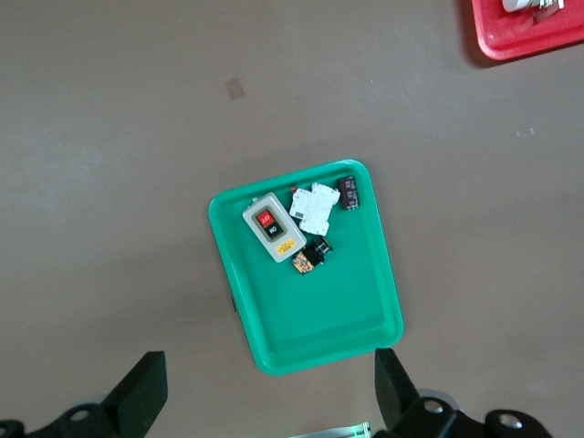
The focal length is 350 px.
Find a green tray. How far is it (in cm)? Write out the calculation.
Pixel: (335, 312)
Edge pixels: (284, 175), (332, 361)
Apparent size = sqrt((332 - 284)^2 + (361 - 175)^2) = 192 px
Physical size: about 32.7 cm
Depth = focal length * physical size / apparent size = 350 * 32.7 / 192 = 59.6 cm
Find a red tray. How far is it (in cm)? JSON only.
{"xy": [505, 34], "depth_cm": 54.2}
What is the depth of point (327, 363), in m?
0.642
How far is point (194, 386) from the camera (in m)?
0.645
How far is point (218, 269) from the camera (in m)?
0.604
